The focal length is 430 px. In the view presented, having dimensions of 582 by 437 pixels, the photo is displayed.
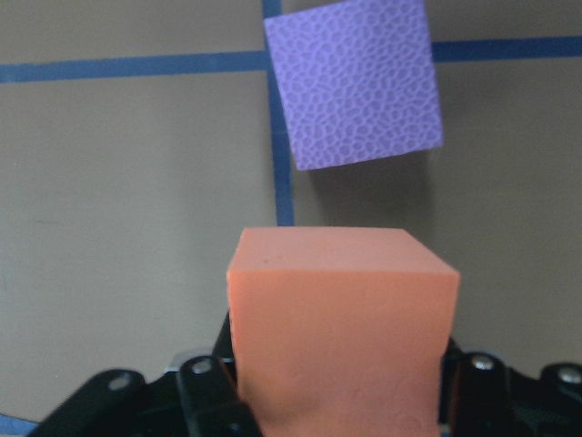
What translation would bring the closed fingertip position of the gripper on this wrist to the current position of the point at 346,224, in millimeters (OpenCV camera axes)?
(16, -35, 82)

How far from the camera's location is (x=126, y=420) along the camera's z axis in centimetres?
9.4

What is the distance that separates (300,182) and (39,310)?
0.618 ft

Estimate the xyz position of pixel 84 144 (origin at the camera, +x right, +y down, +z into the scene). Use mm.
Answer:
(-121, -41, 239)

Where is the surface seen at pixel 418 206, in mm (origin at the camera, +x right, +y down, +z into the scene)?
(66, -6, 235)

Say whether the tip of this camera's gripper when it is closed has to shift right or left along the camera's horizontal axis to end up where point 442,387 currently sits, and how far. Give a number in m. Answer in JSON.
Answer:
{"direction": "right", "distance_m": 0.027}

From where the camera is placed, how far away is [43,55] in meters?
0.23

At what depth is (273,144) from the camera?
0.758 feet

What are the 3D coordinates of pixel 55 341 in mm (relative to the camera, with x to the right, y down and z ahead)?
(-159, 82, 277)

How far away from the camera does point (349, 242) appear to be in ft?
0.46

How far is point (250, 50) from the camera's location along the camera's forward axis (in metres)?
0.22

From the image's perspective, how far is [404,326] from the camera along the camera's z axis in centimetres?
11.4

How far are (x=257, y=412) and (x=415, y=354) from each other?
4.8 centimetres

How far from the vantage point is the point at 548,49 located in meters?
0.21

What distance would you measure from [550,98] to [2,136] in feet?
0.98

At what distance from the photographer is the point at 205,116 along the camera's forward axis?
0.754 feet

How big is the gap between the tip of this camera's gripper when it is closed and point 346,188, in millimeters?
95

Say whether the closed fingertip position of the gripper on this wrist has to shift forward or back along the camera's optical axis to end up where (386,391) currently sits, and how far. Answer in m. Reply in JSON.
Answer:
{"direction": "back", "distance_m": 0.040}

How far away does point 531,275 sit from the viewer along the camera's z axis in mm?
242

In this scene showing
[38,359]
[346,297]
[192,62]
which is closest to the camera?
[346,297]

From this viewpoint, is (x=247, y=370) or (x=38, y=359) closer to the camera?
(x=247, y=370)

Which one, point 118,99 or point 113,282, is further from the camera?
point 113,282

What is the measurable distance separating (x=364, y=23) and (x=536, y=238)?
6.24 inches

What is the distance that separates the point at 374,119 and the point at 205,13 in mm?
114

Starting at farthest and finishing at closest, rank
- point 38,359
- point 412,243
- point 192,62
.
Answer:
point 38,359, point 192,62, point 412,243

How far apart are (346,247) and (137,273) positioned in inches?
6.72

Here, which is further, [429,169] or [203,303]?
[203,303]
